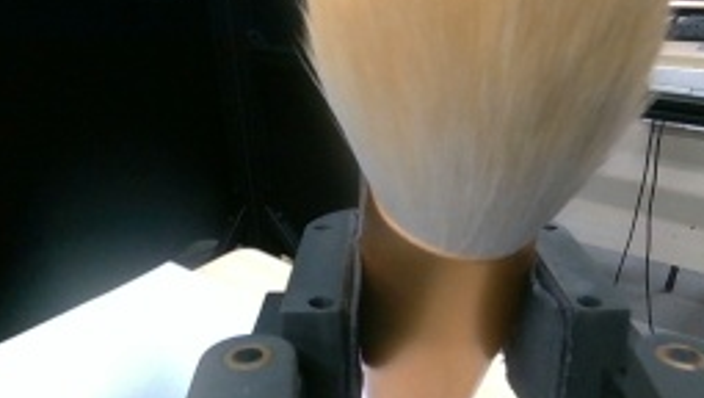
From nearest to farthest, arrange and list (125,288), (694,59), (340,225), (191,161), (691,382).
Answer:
(691,382) < (340,225) < (125,288) < (694,59) < (191,161)

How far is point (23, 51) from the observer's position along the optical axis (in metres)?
1.26

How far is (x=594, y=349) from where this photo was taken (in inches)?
2.90

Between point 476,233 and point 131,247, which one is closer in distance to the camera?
point 476,233

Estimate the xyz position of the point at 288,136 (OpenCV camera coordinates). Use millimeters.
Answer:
(-161, -158, 1558)

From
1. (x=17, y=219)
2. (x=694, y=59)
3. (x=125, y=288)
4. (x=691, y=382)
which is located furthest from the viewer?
(x=17, y=219)

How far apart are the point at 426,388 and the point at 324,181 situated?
4.729ft

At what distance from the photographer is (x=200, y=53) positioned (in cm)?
157.7

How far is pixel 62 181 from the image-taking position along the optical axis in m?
1.38

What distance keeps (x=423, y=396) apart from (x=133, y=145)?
4.926 feet

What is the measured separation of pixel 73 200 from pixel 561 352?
1.49m

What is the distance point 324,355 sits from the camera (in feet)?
0.25

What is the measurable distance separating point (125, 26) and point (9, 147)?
0.37 meters

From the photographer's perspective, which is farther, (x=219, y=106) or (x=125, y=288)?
(x=219, y=106)

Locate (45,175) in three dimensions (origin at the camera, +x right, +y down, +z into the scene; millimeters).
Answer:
(-671, -50, 1344)

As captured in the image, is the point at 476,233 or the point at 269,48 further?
the point at 269,48

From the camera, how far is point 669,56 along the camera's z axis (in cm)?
121.4

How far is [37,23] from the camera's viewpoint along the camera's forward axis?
49.77 inches

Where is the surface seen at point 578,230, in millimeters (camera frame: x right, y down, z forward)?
(578, 81, 1501)

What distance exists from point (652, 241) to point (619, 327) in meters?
1.50

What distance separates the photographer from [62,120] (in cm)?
134.8

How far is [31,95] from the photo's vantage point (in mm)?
1288

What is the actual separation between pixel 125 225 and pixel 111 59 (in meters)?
0.40
